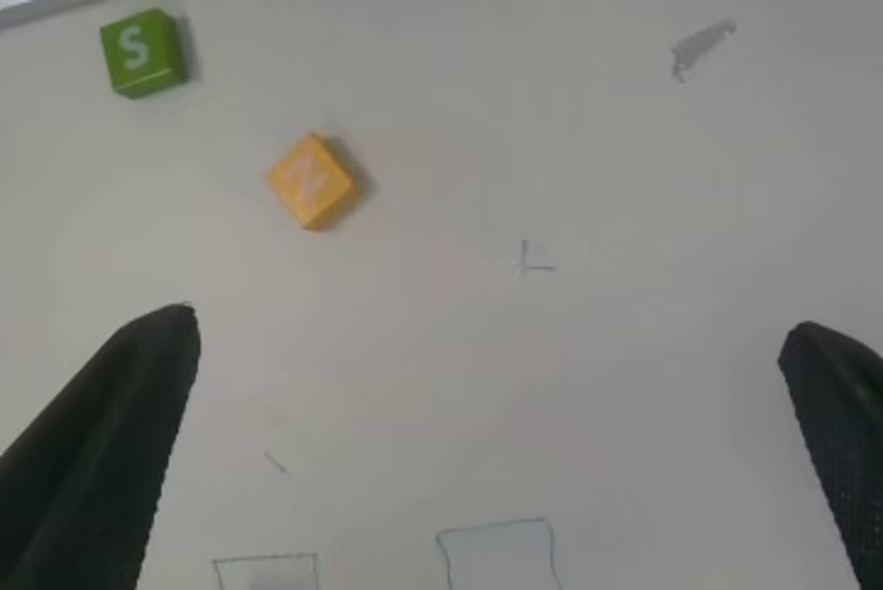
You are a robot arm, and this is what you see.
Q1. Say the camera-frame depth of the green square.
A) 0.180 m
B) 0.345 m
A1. B

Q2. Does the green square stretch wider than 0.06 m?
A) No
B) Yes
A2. A

